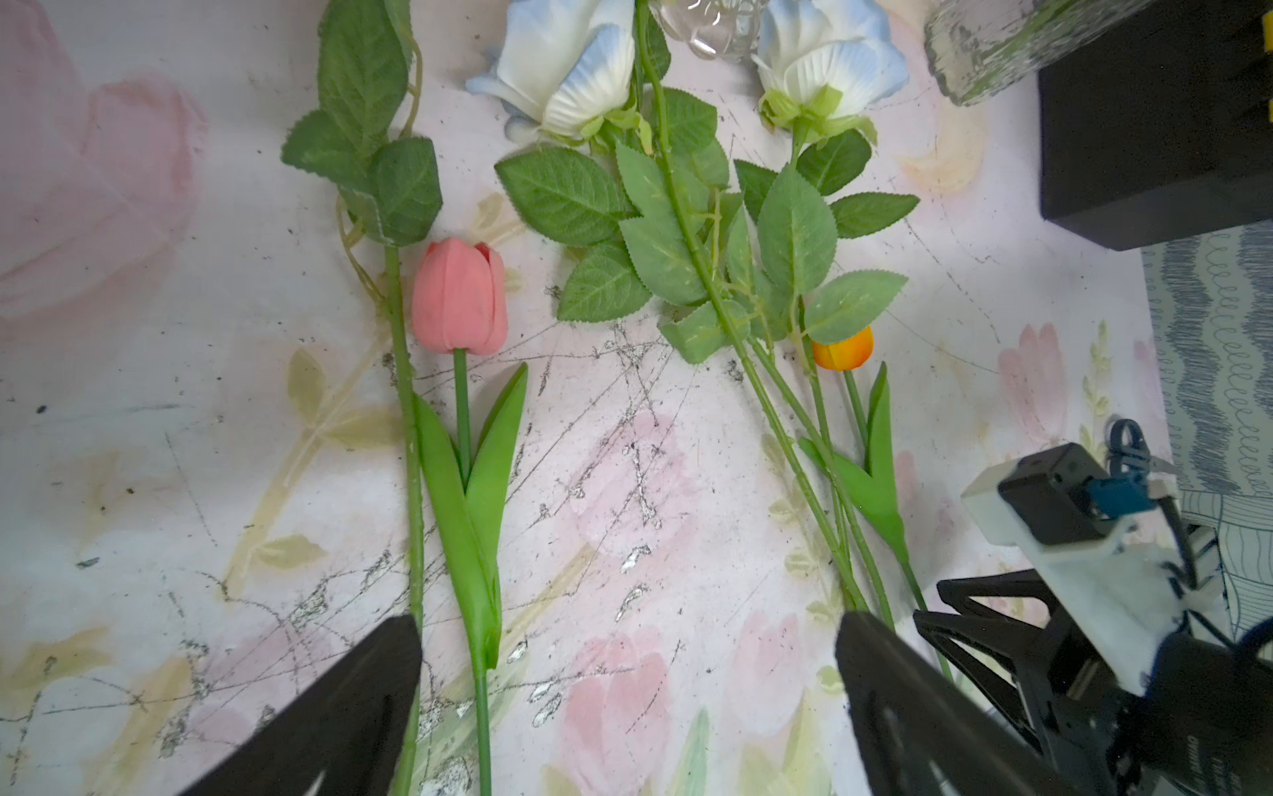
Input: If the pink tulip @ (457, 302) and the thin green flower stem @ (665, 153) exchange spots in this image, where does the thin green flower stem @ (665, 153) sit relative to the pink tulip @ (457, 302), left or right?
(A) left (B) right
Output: A
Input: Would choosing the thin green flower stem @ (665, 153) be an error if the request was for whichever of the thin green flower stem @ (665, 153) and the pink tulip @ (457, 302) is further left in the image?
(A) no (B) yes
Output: B
